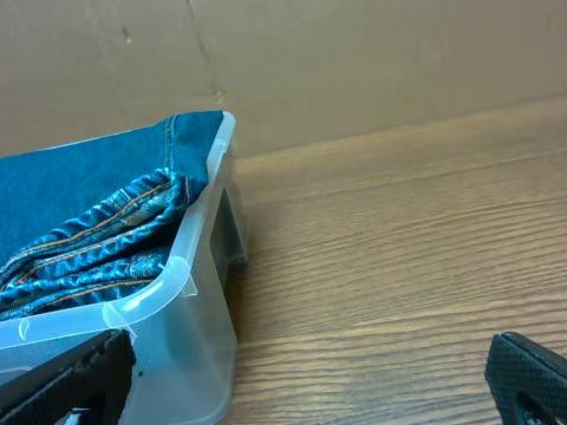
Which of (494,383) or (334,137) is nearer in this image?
(494,383)

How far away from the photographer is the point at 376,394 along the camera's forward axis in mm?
254

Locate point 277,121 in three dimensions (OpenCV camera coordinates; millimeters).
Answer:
(-9, -147, 616)

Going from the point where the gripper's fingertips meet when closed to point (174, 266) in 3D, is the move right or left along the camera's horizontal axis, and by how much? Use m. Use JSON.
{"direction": "left", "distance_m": 0.061}

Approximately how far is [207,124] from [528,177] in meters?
0.354

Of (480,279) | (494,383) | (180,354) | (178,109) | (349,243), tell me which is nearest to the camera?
(494,383)

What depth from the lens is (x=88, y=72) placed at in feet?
1.906

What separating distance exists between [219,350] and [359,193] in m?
0.275

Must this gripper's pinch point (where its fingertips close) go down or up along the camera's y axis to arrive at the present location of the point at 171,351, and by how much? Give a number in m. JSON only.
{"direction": "down", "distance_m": 0.043}

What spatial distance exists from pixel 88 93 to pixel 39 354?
0.510 m

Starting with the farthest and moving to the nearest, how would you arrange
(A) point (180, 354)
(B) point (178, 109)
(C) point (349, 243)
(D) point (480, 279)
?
1. (B) point (178, 109)
2. (C) point (349, 243)
3. (D) point (480, 279)
4. (A) point (180, 354)

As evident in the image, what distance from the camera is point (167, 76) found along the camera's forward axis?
58.2 cm

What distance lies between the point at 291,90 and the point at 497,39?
31.8 cm

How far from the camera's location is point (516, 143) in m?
0.481

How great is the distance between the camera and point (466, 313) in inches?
11.32

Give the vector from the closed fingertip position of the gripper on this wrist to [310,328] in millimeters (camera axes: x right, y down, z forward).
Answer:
(16, 61, 220)

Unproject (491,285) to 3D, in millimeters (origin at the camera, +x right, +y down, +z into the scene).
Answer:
(172, 60, 304)

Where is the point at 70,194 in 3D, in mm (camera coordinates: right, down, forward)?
(-177, -15, 331)

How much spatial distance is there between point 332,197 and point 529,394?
0.404 meters

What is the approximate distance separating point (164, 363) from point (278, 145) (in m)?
0.467

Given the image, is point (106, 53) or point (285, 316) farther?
point (106, 53)

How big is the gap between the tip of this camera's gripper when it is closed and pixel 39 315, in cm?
15.6

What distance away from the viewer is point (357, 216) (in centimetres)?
42.9

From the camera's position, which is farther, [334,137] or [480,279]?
[334,137]

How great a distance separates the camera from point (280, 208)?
0.483 meters

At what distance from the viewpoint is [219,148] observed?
1.079 ft

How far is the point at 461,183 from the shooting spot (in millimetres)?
436
